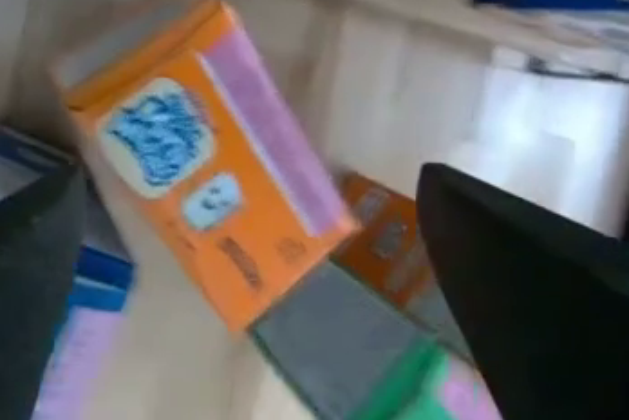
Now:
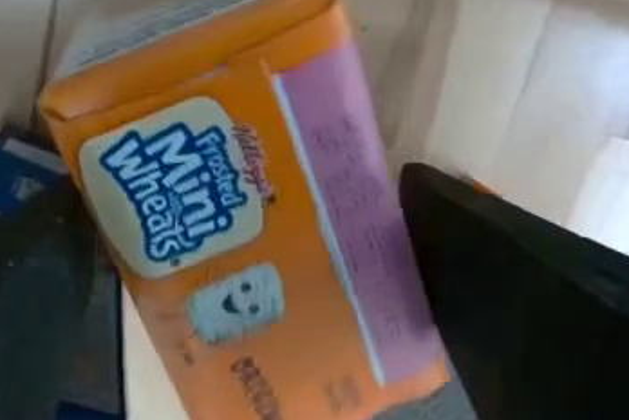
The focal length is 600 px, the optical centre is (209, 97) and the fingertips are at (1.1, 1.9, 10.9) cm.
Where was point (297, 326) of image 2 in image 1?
[251, 208]
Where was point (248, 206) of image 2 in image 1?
[204, 138]
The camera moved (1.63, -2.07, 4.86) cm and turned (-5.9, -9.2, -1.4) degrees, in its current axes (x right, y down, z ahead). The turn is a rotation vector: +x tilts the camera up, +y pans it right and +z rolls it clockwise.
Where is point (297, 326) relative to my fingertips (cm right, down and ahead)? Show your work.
Match in image 1: (251, 208)
Lens distortion: small
With the camera's turn undone = (251, 208) rotated by (5.9, 9.2, 1.4) degrees = (347, 149)
Parallax in y = 149 − 326 = -177 px
Pixels from centre = 149 − 97 = 52 px
Depth = (focal length × move down − pixels from centre × move ahead) / parallax = (600 × (-2.07) − 52 × 4.86) / (-177) = (-1242 − 252.72) / (-177) = -1494.72 / (-177) = 8.4 cm
Right of the camera = (x − centre x) × depth / focal length = (297 − 209) × 8.4 / 600 = 1.2 cm
Down from the camera = (y − centre y) × depth / focal length = (326 − 97) × 8.4 / 600 = 3.2 cm
From the fingertips = (right, down, depth) − fingertips = (1.2, 3.2, 8.4) − (1.1, 1.9, 10.9) = (0.1, 1.3, -2.5) cm
Between the fingers? maybe
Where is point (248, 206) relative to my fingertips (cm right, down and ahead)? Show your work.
Match in image 1: (204, 138)
Lens distortion: small
With the camera's turn undone = (204, 138) rotated by (5.9, 9.2, 1.4) degrees = (301, 77)
Parallax in y = 77 − 206 = -129 px
Pixels from centre = 77 − 97 = -20 px
Depth = (focal length × move down − pixels from centre × move ahead) / parallax = (600 × (-2.07) − (-20) × 4.86) / (-129) = (-1242 − (-97.2)) / (-129) = -1144.8 / (-129) = 8.9 cm
Right of the camera = (x − centre x) × depth / focal length = (248 − 209) × 8.9 / 600 = 0.6 cm
Down from the camera = (y − centre y) × depth / focal length = (206 − 97) × 8.9 / 600 = 1.6 cm
From the fingertips = (right, down, depth) − fingertips = (0.6, 1.6, 8.9) − (1.1, 1.9, 10.9) = (-0.5, -0.3, -2.0) cm
Between the fingers? yes
